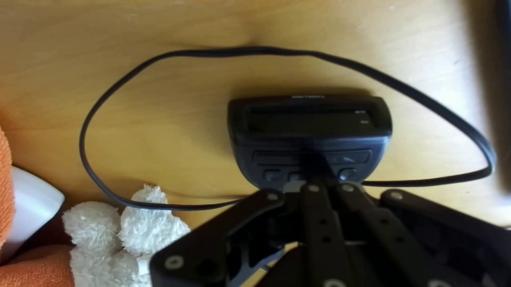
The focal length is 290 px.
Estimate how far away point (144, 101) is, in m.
0.194
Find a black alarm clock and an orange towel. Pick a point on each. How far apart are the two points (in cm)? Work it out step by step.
Black alarm clock: at (336, 126), depth ≈ 17.2 cm
Orange towel: at (40, 268), depth ≈ 21.1 cm
Difference in the image plane ≈ 22.6 cm
Depth difference = 21.1 − 17.2 = 3.9 cm
Total distance = √(difference in the image plane² + depth difference²) = √(22.6² + 3.9²) = 22.9 cm
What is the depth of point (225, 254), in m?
0.091
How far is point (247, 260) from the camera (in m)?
0.109
